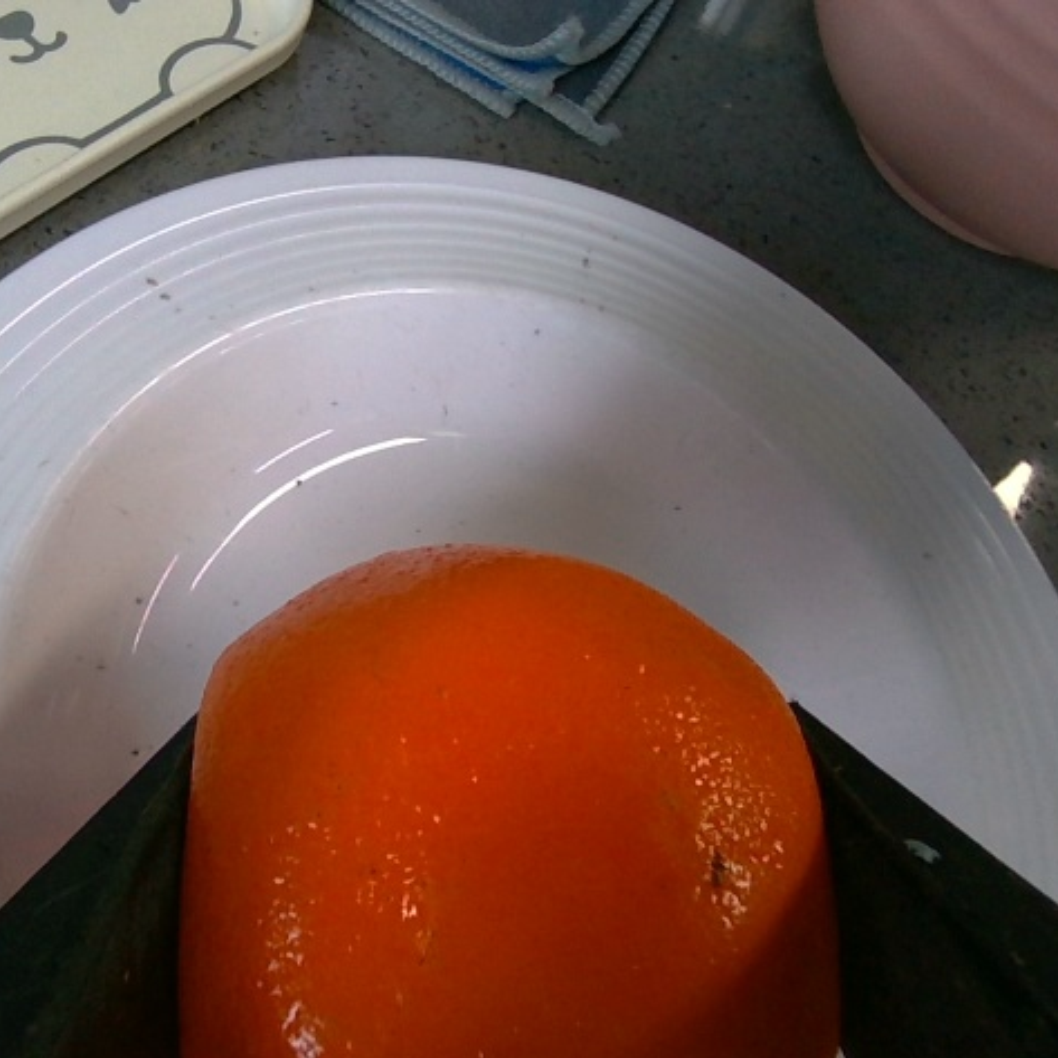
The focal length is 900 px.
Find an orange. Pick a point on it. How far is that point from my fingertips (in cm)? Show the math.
Where the fingertips would meet: pixel (486, 737), depth ~ 10.2 cm
Orange: pixel (506, 822), depth ~ 7.3 cm
Ahead = object depth - fingertip depth = 7.3 - 10.2 = -2.9 cm
Right of the fingertips ~ -0.1 cm
Down from the fingertips ~ 0.1 cm
Distance = sqrt(ahead**2 + right**2 + down**2) = sqrt((-2.9)**2 + (-0.1)**2 + 0.1**2) = 2.9 cm
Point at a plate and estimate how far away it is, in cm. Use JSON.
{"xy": [291, 370], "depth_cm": 16.7}
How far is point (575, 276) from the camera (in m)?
0.179
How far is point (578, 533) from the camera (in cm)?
17.5
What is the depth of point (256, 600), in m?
0.159
